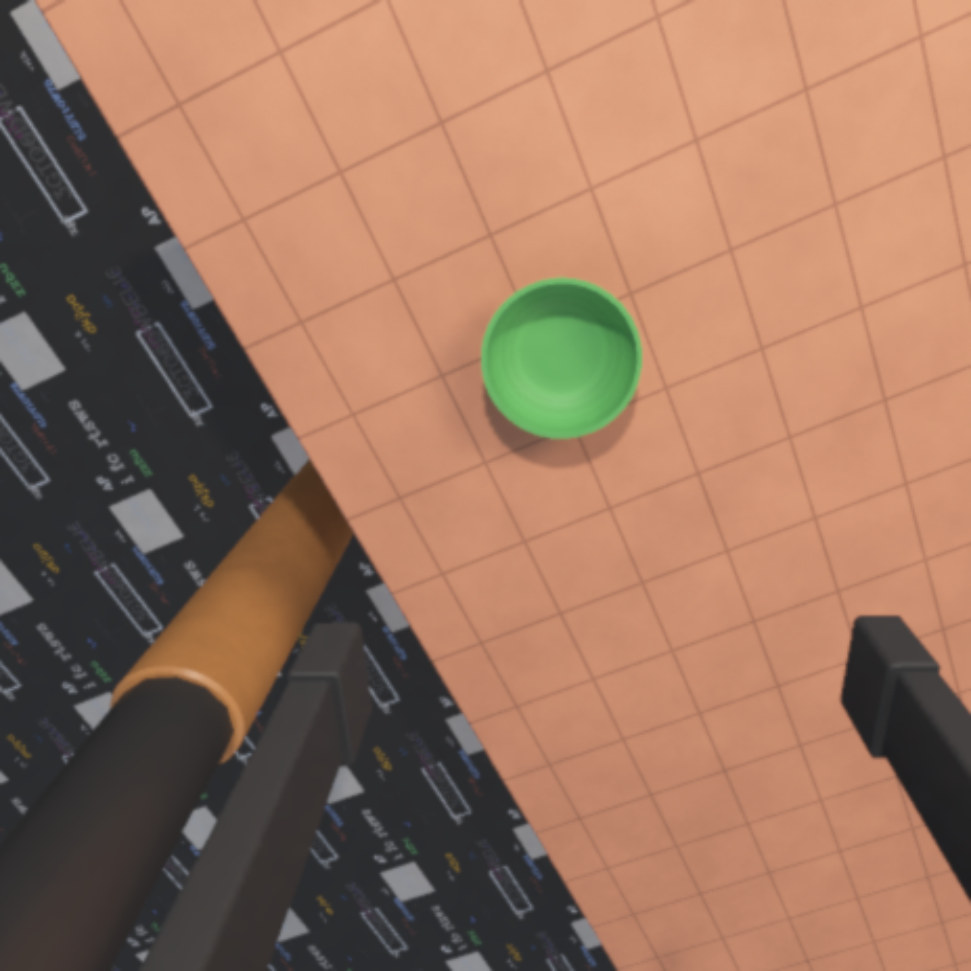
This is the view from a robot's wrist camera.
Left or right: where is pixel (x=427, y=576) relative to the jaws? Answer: Left
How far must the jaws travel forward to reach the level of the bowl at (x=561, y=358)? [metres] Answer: 0.304 m
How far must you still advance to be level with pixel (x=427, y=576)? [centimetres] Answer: 30.8 cm
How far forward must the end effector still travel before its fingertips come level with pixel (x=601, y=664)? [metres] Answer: 0.309 m
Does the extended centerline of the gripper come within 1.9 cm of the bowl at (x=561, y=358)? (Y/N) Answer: Y
